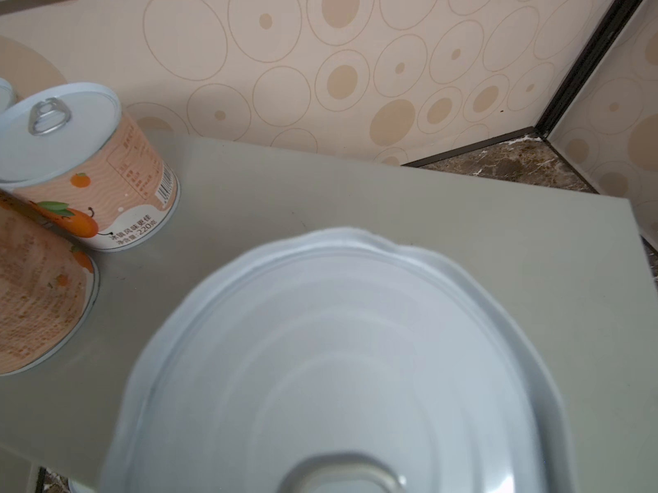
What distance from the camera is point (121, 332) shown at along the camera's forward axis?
15.7 centimetres

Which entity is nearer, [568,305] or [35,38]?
[568,305]

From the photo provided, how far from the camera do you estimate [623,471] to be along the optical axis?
11.1cm

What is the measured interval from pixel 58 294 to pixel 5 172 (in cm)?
6.1

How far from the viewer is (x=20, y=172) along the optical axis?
0.136 metres

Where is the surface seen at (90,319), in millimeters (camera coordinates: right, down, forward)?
(-139, 40, 162)

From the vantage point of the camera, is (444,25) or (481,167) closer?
(444,25)

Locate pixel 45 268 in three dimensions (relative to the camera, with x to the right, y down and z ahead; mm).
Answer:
(-146, 11, 143)

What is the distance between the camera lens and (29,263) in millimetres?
136

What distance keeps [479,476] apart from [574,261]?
147mm

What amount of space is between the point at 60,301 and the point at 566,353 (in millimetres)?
259

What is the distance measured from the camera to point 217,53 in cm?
40.9

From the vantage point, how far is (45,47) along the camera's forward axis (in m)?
0.348

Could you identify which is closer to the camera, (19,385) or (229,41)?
(19,385)

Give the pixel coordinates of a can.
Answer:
(336, 341)

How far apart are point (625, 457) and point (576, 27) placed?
2.464 ft

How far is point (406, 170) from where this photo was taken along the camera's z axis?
196 mm

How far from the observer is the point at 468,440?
3.87 inches

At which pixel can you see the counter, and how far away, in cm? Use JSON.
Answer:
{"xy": [494, 256], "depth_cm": 16.0}
